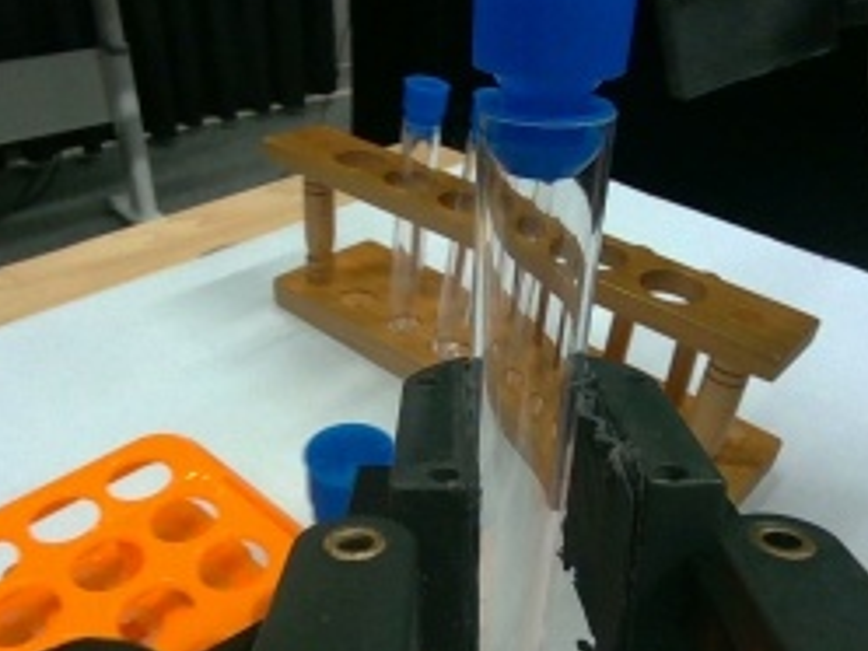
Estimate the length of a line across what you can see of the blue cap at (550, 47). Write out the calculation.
Actual size ≈ 1.2 cm
Opposite edges: (474, 47), (628, 47)
Apparent size = 628 - 474 = 154 px
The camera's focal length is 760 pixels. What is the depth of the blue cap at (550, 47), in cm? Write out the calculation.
Depth = focal length × actual size / apparent size = 760 × 1.2 / 154 = 5.9 cm
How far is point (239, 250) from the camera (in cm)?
43.4
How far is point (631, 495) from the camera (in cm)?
7.5
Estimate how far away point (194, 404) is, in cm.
32.2
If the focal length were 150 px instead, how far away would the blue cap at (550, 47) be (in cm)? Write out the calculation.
Depth = focal length × actual size / apparent size = 150 × 1.2 / 154 = 1.2 cm
